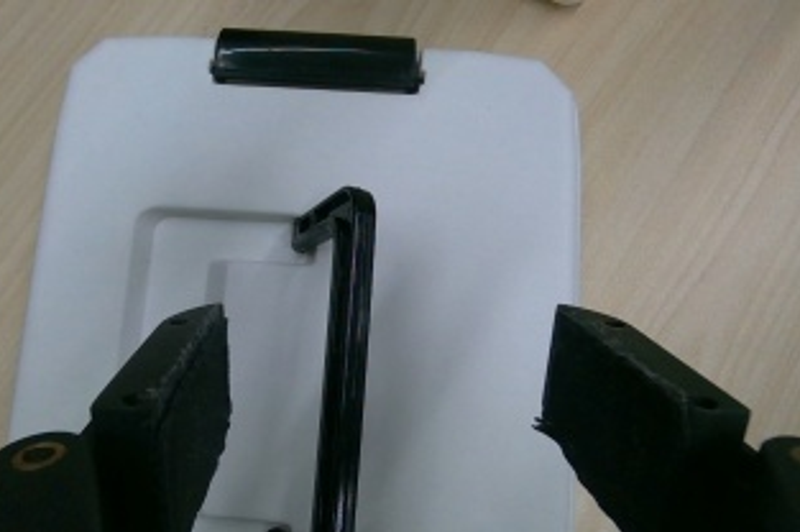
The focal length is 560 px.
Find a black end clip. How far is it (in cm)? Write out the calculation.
Location: (315, 60)
Opposite edges: (213, 55), (420, 66)
Size in the image = √((420 − 213)² + (66 − 55)²) = 207 px
Actual size ≈ 6.8 cm
Depth = focal length × actual size ÷ size in the image = 560 × 6.8 ÷ 207 = 18.4 cm
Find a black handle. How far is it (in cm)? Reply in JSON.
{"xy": [348, 384], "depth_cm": 12.9}
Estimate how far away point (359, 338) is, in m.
0.130
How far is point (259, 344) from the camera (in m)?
0.176
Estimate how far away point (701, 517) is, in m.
0.070
